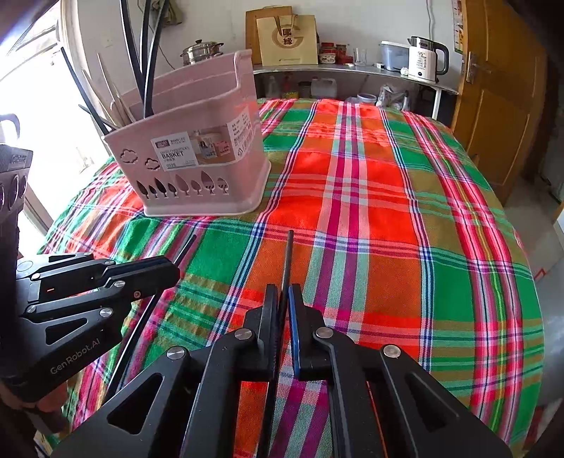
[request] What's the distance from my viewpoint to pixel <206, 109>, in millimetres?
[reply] 125 millimetres
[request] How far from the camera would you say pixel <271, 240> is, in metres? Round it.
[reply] 0.17 metres
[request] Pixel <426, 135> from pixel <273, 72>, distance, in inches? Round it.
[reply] 35 inches
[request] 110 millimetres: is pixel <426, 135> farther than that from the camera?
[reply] yes
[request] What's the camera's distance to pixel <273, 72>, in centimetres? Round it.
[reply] 83 centimetres
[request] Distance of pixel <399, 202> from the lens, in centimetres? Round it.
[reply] 19 centimetres
